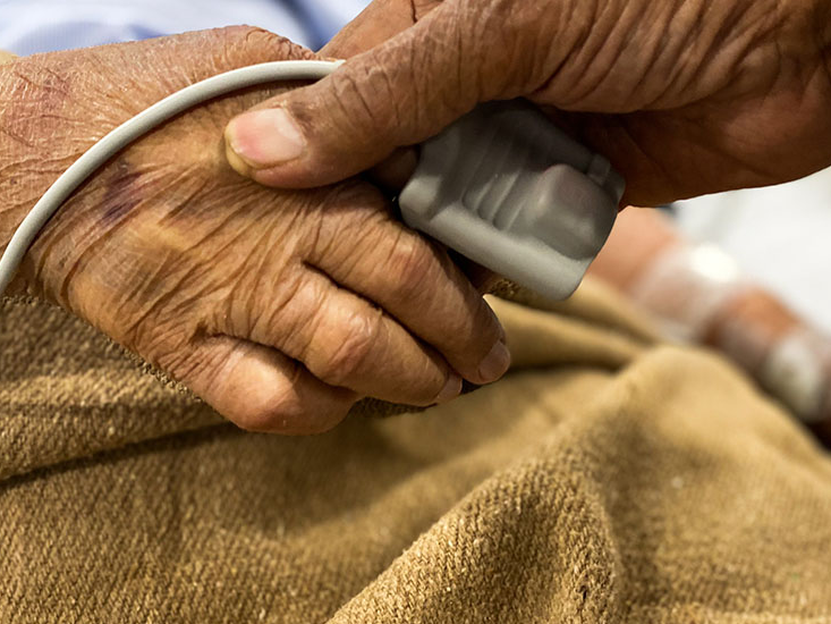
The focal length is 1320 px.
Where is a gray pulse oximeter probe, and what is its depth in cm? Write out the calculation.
Pixel: (515, 196)
Opposite edges: (420, 156), (605, 235)
Apparent size = sqrt((605 - 420)^2 + (235 - 156)^2) = 201 px
Real size: about 4.7 cm
Distance = focal length * real size / apparent size = 1320 * 4.7 / 201 = 30.9 cm
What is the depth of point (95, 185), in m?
0.305
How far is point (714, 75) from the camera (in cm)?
32.3
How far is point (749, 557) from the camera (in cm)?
37.7
